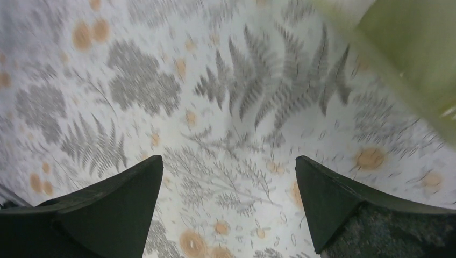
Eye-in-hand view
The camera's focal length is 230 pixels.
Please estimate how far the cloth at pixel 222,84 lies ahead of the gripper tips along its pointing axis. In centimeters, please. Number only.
11
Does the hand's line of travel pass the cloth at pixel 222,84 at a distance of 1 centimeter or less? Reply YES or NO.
NO
